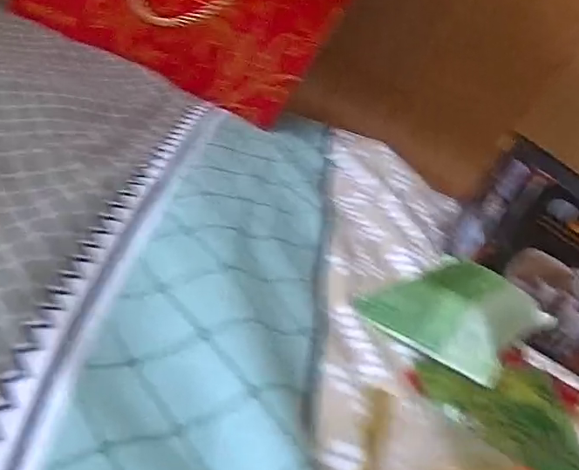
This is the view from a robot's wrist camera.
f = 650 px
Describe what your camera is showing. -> A blurry, tilted view of grey, light blue and beige patterned fabrics, with a red item at the top and a green packet and a dark printed item on the right, against a brown background.
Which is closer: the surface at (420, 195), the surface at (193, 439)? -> the surface at (193, 439)
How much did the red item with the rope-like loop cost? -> I can't tell from the photo.
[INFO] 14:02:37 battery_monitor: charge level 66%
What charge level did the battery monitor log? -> 66%
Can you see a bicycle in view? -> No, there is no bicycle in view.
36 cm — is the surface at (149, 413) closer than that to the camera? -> yes
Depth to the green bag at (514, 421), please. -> 22.7 cm
